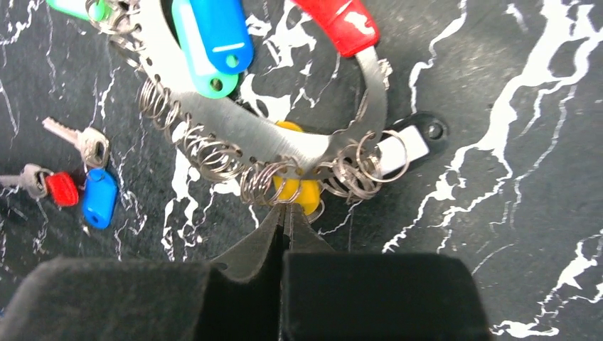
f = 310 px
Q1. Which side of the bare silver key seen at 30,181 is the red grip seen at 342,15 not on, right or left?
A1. left

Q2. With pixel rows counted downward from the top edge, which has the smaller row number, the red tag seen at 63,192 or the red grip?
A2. the red grip

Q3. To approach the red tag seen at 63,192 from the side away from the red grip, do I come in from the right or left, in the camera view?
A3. left

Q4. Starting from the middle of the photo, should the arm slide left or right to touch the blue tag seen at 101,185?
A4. left

